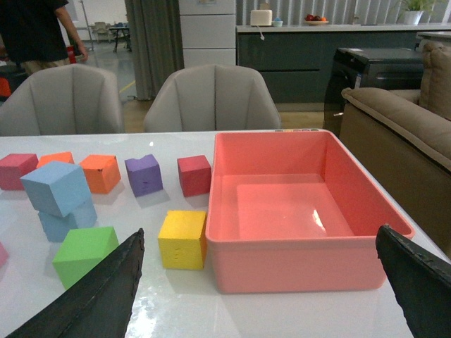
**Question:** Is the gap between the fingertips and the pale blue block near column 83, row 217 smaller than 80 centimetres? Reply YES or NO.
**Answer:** YES

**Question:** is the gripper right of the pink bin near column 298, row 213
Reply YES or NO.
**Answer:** NO

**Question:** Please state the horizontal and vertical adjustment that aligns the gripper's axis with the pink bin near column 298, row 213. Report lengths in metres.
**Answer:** Right 0.127 metres and down 0.261 metres

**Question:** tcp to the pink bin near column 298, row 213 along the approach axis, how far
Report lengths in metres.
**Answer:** 0.343 metres

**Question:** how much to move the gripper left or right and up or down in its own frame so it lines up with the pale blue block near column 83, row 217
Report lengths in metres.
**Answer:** Left 0.248 metres and down 0.231 metres

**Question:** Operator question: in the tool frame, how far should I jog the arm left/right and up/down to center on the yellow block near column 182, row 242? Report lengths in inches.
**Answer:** Left 2.7 inches and down 8.1 inches

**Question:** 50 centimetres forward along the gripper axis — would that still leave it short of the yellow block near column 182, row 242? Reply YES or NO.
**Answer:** NO

